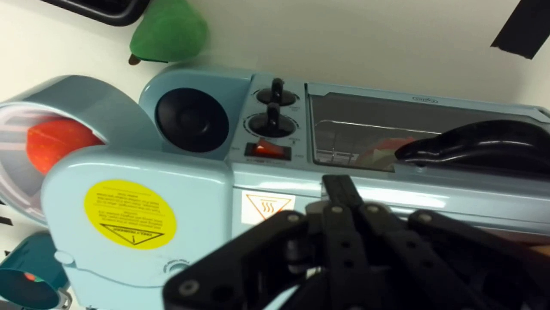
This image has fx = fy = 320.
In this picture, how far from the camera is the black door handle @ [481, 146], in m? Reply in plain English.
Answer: The estimated depth of the black door handle @ [481, 146] from the camera is 0.203 m.
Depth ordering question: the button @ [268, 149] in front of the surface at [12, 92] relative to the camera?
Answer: yes
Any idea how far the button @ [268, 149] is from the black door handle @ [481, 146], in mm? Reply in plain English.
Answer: The estimated distance from the black door handle @ [481, 146] to the button @ [268, 149] is 137 mm.
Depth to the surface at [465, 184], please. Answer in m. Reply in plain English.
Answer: The range from the camera to the surface at [465, 184] is 0.204 m.
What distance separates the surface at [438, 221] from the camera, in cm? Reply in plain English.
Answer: The surface at [438, 221] is at a depth of 11.8 cm.
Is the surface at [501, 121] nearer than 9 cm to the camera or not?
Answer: no
